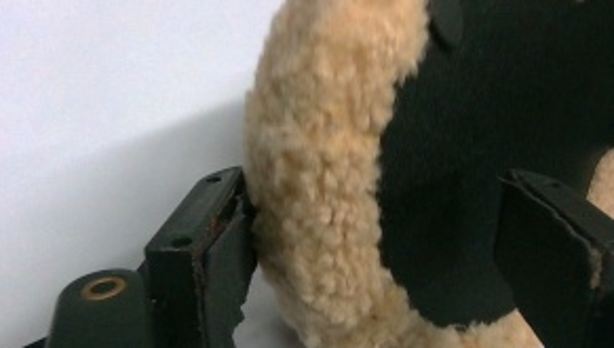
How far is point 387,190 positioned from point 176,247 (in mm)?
51

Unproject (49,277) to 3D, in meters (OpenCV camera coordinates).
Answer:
(-0.070, 0.028, 0.128)

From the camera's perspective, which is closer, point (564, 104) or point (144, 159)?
point (564, 104)

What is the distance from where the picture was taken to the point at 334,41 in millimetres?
90

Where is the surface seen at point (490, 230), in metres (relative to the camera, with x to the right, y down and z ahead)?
(0.051, 0.016, 0.122)

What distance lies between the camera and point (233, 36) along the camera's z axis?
0.209 m

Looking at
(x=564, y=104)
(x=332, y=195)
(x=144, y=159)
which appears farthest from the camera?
(x=144, y=159)

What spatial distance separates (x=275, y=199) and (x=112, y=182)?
0.078m

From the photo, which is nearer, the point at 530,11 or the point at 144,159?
the point at 530,11

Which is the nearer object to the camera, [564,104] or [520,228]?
[520,228]

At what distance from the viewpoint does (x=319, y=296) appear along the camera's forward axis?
10.3 cm

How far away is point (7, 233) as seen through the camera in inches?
5.21

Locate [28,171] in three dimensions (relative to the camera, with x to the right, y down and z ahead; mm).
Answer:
(-85, -1, 146)

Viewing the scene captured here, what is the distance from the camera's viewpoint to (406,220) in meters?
0.108

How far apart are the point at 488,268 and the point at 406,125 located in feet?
0.173

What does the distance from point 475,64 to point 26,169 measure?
0.441 feet

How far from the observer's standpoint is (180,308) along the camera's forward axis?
70 mm

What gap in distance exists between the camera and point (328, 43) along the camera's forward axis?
9.0cm

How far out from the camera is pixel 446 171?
0.111 metres

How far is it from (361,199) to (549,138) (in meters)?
0.067

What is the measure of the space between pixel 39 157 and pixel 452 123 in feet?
0.414

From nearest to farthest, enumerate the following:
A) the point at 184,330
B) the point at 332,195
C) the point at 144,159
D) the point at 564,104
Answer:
the point at 184,330 < the point at 332,195 < the point at 564,104 < the point at 144,159

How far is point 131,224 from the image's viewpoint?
0.467 feet
